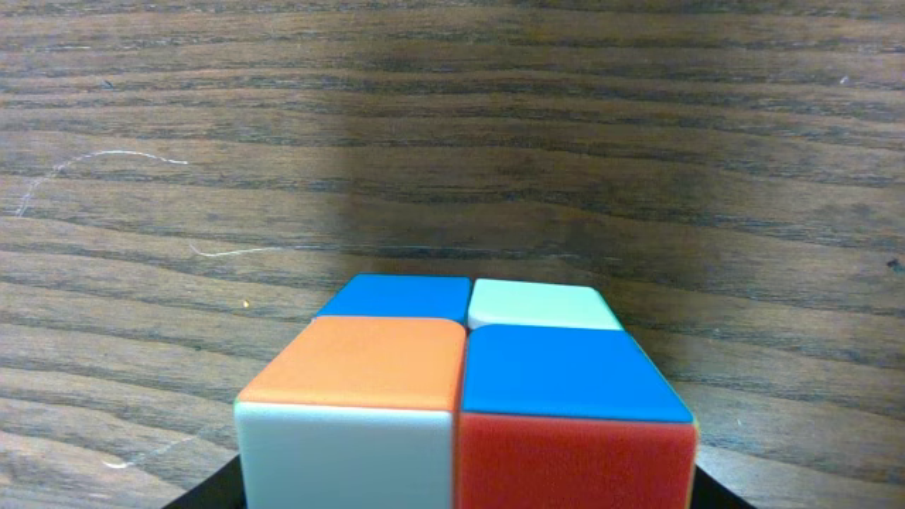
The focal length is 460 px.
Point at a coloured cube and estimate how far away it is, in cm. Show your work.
Location: (511, 303)
Edge pixels: (470, 303), (605, 303)
Apparent size = 605 − 470 = 135 px
Real size ≈ 2.5 cm
Distance = focal length × real size ÷ apparent size = 460 × 2.5 ÷ 135 = 8.5 cm
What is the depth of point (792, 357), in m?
0.090
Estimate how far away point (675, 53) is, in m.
0.083
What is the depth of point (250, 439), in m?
0.056
